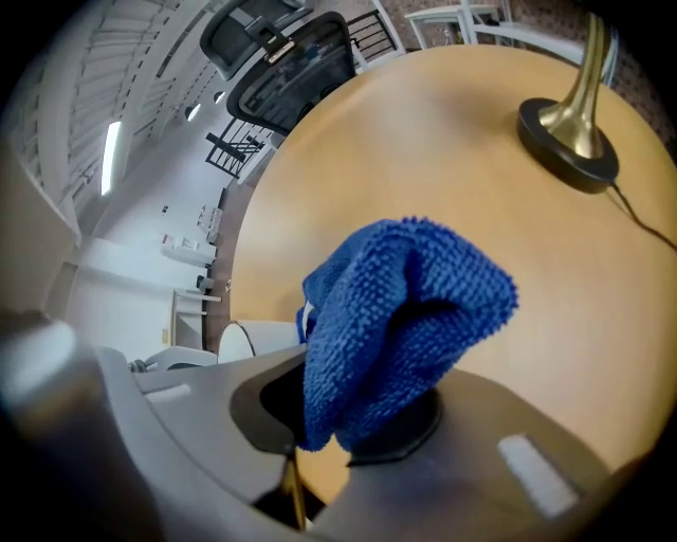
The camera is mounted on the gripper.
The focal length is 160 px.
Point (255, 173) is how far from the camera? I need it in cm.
around 258.6 centimeters
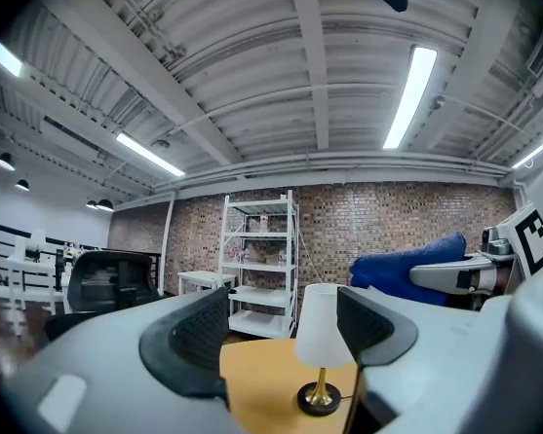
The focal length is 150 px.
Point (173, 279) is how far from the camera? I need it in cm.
around 281.3 centimeters
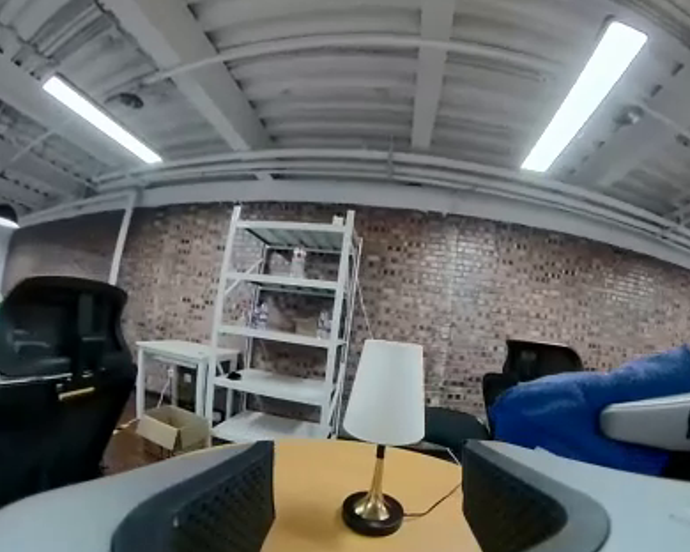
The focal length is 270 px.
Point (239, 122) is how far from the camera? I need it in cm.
around 209.6 centimeters
